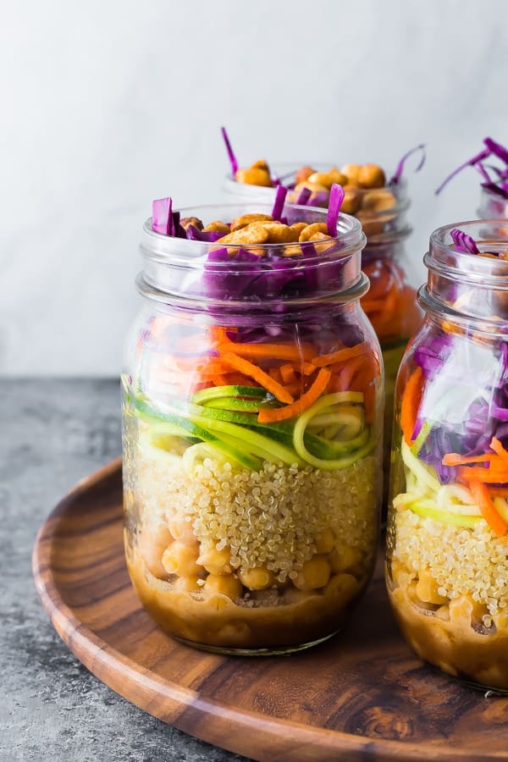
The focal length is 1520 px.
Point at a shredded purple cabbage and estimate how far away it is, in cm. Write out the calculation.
Pixel: (334, 208)
Edges: (331, 235), (337, 184)
Apparent size = sqrt((337 - 331)^2 + (235 - 184)^2) = 51 px
Physical size: about 1.6 cm
Depth = focal length * physical size / apparent size = 1520 * 1.6 / 51 = 47.7 cm
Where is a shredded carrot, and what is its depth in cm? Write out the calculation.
Pixel: (269, 350)
Edges: (218, 347), (314, 353)
Apparent size = sqrt((314 - 218)^2 + (353 - 347)^2) = 96 px
Physical size: about 2.8 cm
Depth = focal length * physical size / apparent size = 1520 * 2.8 / 96 = 44.3 cm
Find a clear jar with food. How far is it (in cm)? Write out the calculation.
Pixel: (251, 427)
Edges: (251, 651), (255, 204)
Apparent size = sqrt((255 - 251)^2 + (651 - 204)^2) = 447 px
Physical size: about 13.4 cm
Depth = focal length * physical size / apparent size = 1520 * 13.4 / 447 = 45.6 cm
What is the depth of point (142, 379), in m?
0.468
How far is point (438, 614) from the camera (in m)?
0.449
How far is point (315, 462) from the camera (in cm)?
45.2
